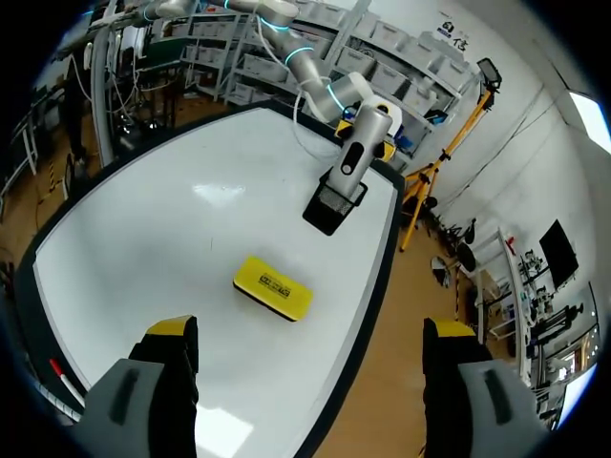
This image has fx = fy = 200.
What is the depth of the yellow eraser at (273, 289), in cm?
27.6
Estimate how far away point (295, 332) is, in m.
0.264
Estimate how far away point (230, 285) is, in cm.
26.9
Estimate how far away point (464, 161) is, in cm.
172.6
